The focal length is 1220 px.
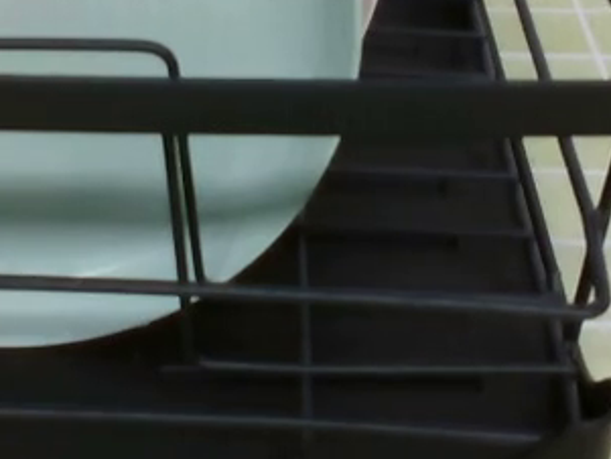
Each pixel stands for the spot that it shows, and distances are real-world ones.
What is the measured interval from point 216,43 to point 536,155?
0.177 m

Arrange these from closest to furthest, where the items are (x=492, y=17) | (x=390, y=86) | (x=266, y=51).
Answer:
(x=390, y=86) → (x=266, y=51) → (x=492, y=17)

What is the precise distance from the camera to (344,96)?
247 mm

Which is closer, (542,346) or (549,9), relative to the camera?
(542,346)

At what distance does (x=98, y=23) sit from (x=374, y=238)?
12.4 cm

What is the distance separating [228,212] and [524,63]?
208mm

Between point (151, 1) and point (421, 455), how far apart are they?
0.456ft

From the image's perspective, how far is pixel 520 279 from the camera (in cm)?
38.8

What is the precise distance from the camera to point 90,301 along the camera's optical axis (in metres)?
0.343

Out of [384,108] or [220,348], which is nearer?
[384,108]

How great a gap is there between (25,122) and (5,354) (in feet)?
0.374

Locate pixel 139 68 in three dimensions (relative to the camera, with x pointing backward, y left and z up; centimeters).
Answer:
(-32.2, 4.4, 4.3)

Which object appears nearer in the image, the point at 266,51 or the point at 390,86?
the point at 390,86

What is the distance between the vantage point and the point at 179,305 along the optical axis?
0.327 metres

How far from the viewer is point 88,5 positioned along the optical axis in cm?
31.4

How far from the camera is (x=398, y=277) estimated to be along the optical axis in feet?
1.262

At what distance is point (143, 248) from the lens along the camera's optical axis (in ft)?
1.144

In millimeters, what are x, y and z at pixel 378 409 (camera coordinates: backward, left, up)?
(-342, -20, -50)

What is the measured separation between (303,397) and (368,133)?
0.361ft

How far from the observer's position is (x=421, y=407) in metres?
0.345

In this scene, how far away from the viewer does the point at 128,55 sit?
1.048 feet

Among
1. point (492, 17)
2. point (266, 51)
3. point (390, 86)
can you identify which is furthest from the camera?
point (492, 17)

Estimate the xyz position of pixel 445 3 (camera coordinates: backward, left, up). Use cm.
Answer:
(-50.1, -5.6, 9.1)
